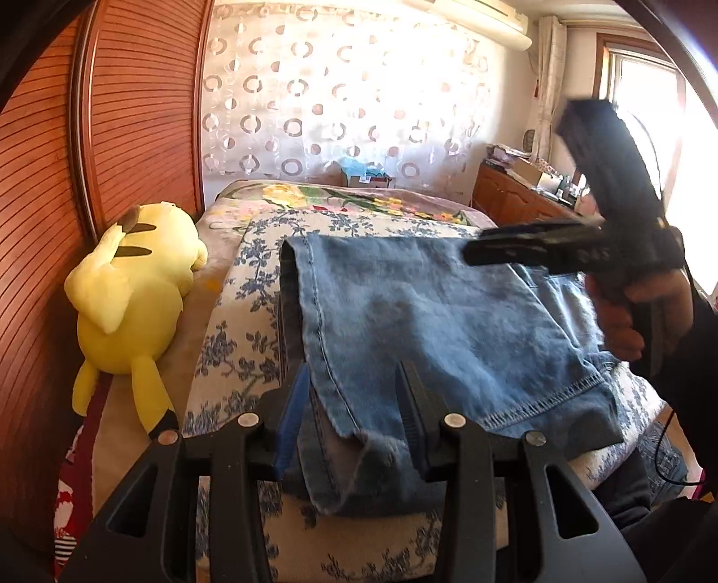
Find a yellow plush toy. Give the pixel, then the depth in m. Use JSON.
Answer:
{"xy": [135, 305], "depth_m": 0.346}

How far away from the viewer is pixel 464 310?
8.86 inches

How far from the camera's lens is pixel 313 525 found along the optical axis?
0.116m

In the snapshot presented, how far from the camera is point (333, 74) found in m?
1.410

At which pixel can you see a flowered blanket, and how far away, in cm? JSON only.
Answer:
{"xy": [359, 197], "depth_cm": 127.3}

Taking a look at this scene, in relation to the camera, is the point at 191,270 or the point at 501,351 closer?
the point at 501,351

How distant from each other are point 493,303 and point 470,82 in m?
2.215

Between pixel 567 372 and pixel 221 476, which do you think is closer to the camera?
pixel 221 476

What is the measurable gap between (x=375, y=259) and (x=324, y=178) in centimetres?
190.7

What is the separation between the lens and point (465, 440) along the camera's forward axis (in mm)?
64

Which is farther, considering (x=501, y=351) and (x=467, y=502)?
(x=501, y=351)

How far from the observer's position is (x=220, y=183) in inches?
70.28

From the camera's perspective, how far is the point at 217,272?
1.923 feet

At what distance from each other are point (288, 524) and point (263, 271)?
0.240 m

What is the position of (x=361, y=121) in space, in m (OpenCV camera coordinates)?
(0.071, -1.281, 1.681)

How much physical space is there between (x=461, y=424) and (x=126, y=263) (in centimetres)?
54.1

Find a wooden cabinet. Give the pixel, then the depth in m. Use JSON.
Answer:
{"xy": [516, 197], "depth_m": 1.613}

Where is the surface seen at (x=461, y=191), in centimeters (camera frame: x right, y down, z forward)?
(92.2, -91.9, 207.9)

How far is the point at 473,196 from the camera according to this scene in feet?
6.901

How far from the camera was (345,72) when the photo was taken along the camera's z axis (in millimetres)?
1412
